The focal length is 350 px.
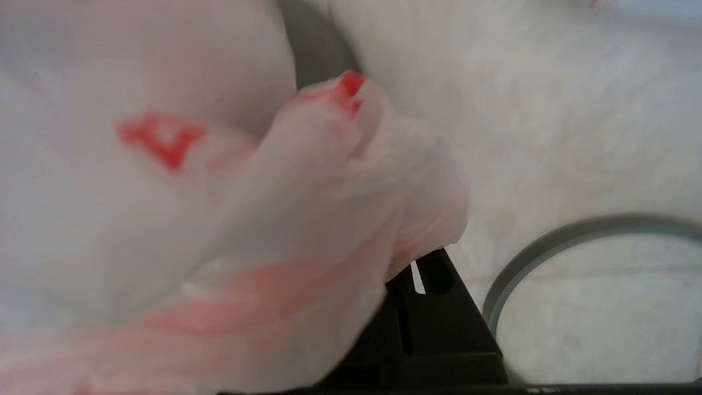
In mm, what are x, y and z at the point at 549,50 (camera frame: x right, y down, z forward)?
(149, -112, 264)

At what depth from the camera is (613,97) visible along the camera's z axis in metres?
0.27

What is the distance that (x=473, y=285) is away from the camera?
1.180ft

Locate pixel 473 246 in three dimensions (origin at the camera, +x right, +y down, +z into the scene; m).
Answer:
(0.118, 0.046, 0.343)

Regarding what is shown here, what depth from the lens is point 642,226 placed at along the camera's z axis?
12.16 inches

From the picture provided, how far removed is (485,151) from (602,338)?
0.24 meters

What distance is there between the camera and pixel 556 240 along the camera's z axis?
0.33m

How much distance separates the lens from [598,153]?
29.0 cm

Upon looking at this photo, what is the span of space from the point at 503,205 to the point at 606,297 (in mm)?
145

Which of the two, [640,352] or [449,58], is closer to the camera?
[449,58]

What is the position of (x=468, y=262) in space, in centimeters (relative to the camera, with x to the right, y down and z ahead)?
(11.5, 6.3, 35.1)

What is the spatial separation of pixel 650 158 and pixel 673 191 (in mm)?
39

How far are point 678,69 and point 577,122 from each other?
0.07 metres

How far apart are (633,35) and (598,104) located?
0.164 feet

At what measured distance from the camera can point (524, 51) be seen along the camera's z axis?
267 mm

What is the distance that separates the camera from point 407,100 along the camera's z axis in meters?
0.30

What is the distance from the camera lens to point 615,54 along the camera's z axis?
0.841ft

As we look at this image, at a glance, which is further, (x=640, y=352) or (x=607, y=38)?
(x=640, y=352)

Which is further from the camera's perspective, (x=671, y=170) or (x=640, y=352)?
(x=640, y=352)

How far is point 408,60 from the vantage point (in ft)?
0.93

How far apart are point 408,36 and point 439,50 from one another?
0.03m
